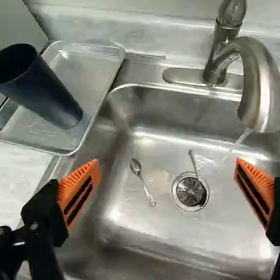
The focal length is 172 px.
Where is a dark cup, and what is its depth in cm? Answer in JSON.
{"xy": [36, 85], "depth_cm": 27.6}
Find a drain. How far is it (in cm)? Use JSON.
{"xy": [189, 192], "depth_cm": 52.6}
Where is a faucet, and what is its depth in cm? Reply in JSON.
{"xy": [260, 85], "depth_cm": 19.5}
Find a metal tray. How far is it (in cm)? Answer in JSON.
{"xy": [96, 90], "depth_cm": 44.7}
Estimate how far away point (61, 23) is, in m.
0.486
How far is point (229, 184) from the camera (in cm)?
52.8
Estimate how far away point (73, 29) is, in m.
0.496
